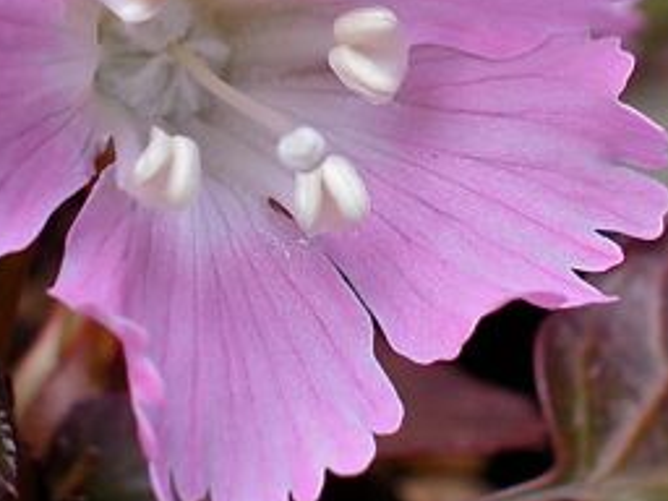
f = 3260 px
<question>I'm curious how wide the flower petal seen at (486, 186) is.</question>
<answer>13 millimeters</answer>
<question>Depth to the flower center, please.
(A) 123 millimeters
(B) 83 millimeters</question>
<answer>(A)</answer>
